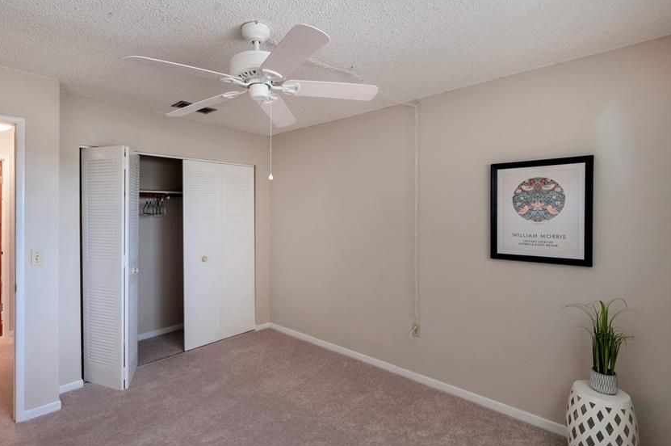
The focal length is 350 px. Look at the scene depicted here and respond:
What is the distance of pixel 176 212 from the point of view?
421 cm

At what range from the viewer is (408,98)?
3.09 meters

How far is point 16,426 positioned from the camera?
229cm

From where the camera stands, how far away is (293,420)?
8.28ft

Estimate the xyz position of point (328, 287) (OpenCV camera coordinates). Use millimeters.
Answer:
(-95, 709, 3898)

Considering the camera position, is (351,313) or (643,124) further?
(351,313)

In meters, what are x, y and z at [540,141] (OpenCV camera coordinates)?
(1.41, -0.56, 2.56)

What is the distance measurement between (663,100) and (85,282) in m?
4.29

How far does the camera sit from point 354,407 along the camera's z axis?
2733mm

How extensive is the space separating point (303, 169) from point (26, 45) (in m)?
2.63

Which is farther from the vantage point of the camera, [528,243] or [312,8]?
[528,243]

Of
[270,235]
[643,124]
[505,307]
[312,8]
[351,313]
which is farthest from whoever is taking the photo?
[270,235]

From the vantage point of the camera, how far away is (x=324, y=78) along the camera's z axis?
8.39 feet

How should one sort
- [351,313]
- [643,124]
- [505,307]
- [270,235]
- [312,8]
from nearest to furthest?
[312,8] → [643,124] → [505,307] → [351,313] → [270,235]

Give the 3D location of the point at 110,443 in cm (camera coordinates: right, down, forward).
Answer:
(-144, 141, 217)

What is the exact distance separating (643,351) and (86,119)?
4.38m

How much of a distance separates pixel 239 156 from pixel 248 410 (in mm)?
2751

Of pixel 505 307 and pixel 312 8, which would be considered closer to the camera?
pixel 312 8

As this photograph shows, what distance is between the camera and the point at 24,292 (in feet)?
7.80

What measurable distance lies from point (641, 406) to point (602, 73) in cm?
202

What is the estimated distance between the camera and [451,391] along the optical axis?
2991 millimetres

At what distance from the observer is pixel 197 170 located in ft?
12.3

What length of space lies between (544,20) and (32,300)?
3.71 meters
